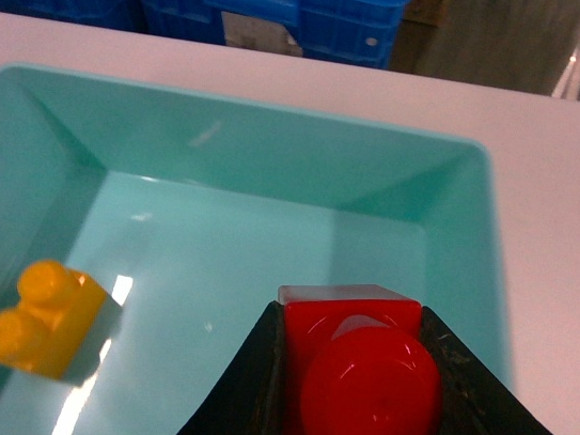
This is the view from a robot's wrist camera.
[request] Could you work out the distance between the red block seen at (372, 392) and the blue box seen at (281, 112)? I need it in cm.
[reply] Roughly 22.1 cm.
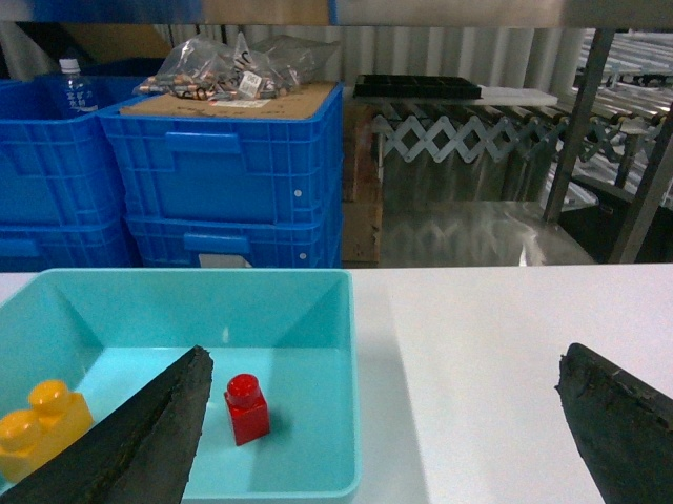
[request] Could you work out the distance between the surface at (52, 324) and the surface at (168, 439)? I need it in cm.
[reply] Roughly 44.0 cm.
